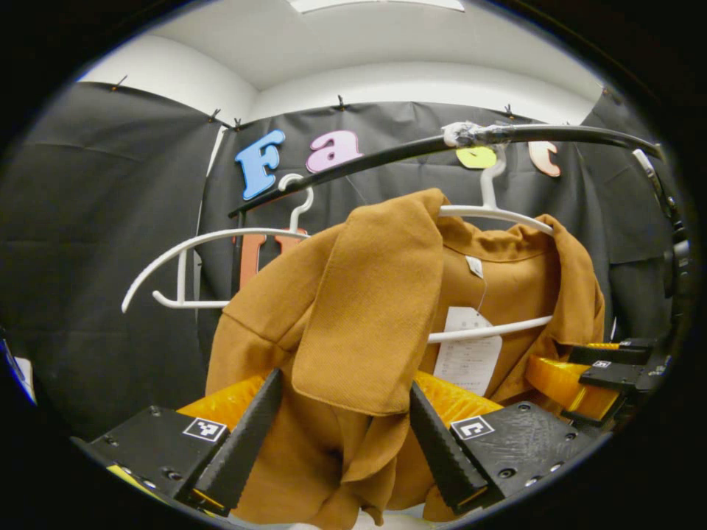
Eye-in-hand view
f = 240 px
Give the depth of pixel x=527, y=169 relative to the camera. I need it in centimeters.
58.5 centimeters.
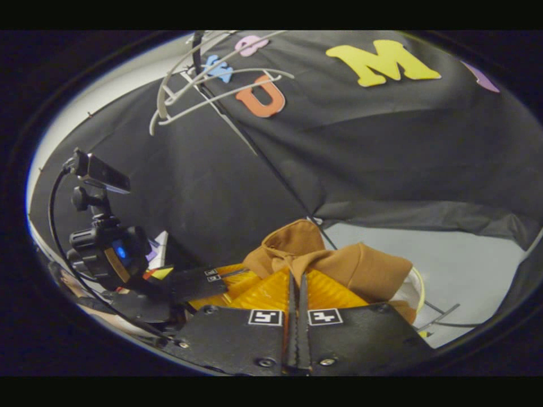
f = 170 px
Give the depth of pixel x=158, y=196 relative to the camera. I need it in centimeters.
110.7 centimeters.
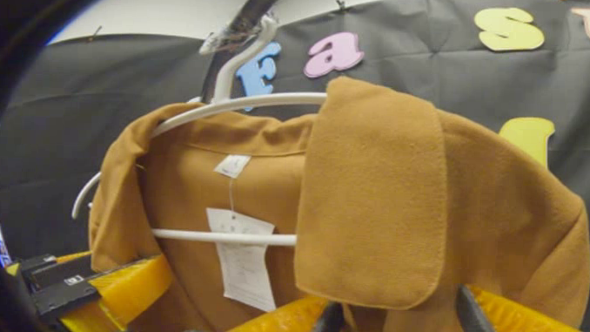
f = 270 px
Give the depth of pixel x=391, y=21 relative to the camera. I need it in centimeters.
67.4 centimeters.
